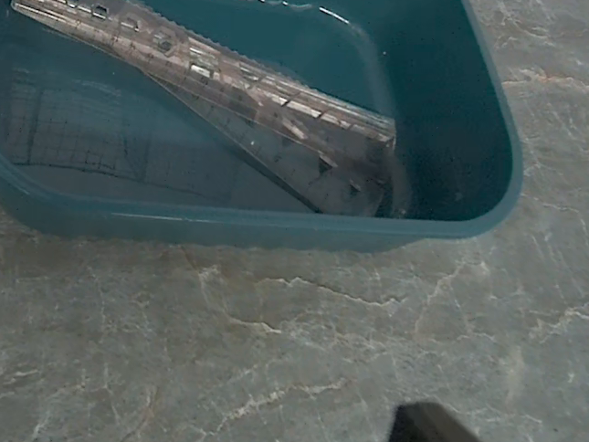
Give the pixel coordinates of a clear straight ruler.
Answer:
(194, 65)

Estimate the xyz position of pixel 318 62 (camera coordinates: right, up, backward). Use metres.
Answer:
(0.013, 0.084, -0.357)

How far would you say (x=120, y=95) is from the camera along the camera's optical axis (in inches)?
11.51

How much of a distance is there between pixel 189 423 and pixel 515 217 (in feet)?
0.709

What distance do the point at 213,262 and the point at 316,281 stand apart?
51mm

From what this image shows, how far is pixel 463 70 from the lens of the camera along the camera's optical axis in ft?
1.087

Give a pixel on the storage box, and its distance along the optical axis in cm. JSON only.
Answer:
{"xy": [462, 117], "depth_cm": 33.0}

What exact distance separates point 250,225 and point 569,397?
0.205 metres

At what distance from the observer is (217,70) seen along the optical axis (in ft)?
1.019

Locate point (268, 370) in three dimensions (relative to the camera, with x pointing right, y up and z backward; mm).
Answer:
(-14, -58, -290)

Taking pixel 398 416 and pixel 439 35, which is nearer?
pixel 398 416

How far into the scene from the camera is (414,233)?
0.862 feet

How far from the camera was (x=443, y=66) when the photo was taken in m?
0.340

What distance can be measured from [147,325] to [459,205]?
0.153 metres

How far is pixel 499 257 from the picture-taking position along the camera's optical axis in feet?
1.225

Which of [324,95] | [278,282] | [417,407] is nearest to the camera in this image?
[417,407]

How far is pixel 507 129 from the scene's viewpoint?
1.015 feet

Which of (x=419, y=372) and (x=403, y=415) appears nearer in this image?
(x=403, y=415)

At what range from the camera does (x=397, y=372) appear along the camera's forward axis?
12.61 inches
